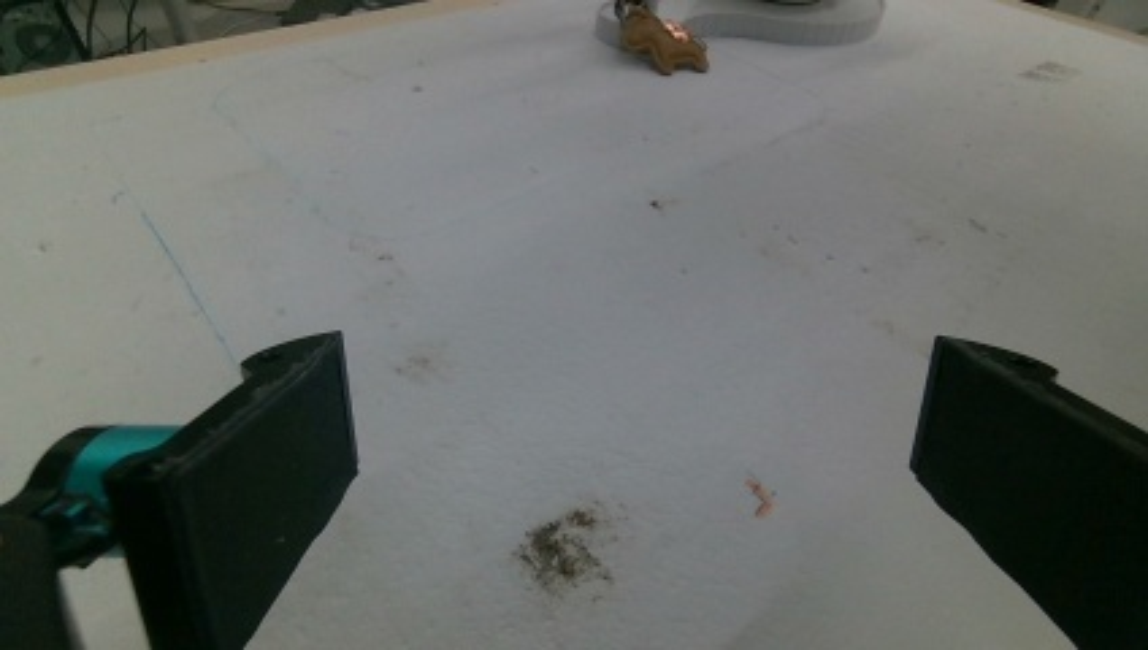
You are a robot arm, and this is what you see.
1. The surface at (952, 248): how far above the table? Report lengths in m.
0.000
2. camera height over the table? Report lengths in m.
0.145
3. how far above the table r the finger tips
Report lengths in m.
0.060
